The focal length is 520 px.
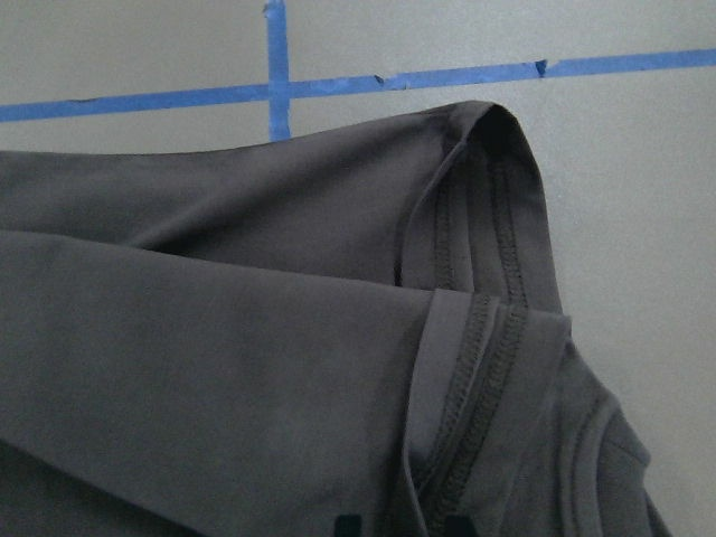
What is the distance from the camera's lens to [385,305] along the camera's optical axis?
19.8 cm

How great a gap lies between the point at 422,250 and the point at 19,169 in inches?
7.31

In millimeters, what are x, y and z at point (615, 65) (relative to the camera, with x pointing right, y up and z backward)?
(125, 99, -252)

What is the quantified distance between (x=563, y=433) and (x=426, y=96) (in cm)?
16.0

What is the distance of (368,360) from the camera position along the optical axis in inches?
7.68

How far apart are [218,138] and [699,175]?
21.8 centimetres

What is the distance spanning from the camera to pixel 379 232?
0.721 ft

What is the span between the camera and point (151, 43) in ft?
0.871

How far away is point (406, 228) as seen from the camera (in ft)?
0.715

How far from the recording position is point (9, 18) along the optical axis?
0.275 meters

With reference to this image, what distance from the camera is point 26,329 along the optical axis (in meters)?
0.197

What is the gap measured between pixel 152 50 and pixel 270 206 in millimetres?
116

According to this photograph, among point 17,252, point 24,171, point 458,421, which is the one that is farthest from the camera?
point 24,171

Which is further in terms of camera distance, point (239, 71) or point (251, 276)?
point (239, 71)

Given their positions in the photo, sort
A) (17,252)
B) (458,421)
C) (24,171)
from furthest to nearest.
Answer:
(24,171), (17,252), (458,421)

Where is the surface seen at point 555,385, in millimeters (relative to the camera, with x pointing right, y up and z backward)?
(73, -44, -192)

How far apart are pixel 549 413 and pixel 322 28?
0.694 ft

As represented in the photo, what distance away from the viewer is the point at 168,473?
0.189m

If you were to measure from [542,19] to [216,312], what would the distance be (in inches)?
8.54

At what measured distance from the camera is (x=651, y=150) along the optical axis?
23.4 cm

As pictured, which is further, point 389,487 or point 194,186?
point 194,186

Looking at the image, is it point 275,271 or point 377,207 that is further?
point 377,207

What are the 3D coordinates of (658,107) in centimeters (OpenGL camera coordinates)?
(14.0, 7.5, -24.2)
